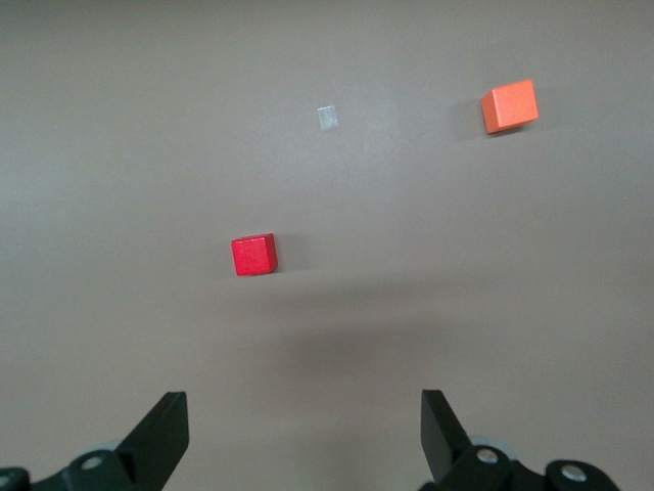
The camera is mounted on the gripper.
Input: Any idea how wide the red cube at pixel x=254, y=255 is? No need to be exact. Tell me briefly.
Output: Around 59mm across.
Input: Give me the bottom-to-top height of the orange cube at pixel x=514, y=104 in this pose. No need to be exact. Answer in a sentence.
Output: I'd say 43mm.
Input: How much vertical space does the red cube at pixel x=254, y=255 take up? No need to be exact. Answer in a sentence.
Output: I'd say 46mm.
